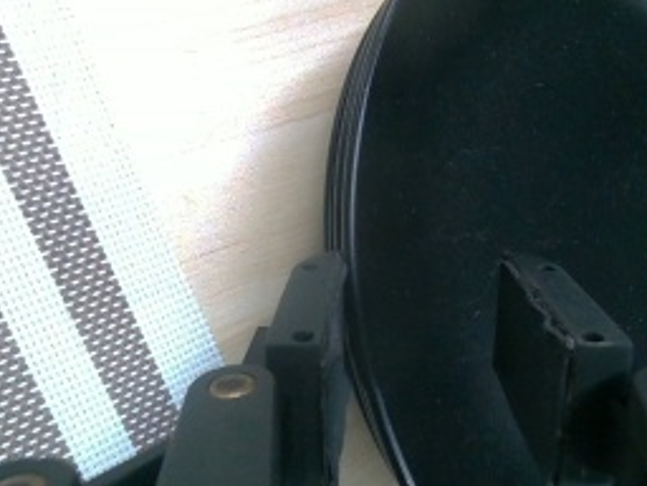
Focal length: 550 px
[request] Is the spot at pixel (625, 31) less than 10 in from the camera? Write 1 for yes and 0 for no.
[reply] 1
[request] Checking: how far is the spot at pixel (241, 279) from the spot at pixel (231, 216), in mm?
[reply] about 16 mm
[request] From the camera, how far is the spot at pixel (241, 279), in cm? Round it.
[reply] about 14 cm
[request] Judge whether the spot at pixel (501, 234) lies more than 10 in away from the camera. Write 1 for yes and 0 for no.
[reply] 0
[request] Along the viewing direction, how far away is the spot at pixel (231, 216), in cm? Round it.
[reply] about 14 cm
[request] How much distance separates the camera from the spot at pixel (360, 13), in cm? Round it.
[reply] about 17 cm
